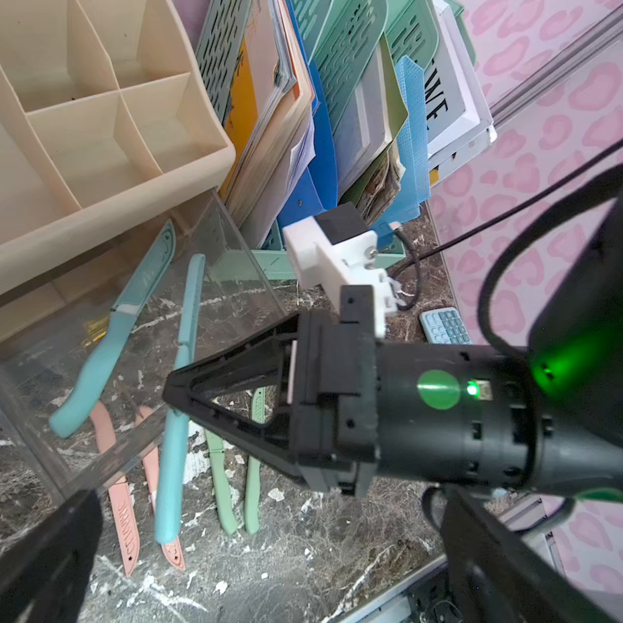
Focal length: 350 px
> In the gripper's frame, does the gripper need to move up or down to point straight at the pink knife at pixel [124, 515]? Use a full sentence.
In the gripper's own frame, the vertical direction toward the pink knife at pixel [124, 515] is down.
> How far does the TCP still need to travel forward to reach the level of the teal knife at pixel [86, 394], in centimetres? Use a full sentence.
The teal knife at pixel [86, 394] lies ahead of the gripper tips, along the gripper axis, by 12.0 cm.
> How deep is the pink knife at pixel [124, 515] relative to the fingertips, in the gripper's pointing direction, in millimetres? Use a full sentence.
The gripper's remaining advance to be level with the pink knife at pixel [124, 515] is 174 mm.
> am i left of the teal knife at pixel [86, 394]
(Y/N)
N
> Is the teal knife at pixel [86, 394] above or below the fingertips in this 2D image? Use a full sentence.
In the 2D image, the teal knife at pixel [86, 394] is above the fingertips.
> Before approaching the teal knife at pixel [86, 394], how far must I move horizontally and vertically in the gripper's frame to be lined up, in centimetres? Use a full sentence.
The alignment correction needed for the teal knife at pixel [86, 394] in the gripper's frame is 12.1 cm left and 6.2 cm down.
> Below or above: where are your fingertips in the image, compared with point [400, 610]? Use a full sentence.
In the image, the fingertips are above point [400, 610].
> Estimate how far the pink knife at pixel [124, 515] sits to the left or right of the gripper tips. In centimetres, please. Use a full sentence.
The sideways correction needed to align the end effector with the pink knife at pixel [124, 515] is 15.3 cm left.
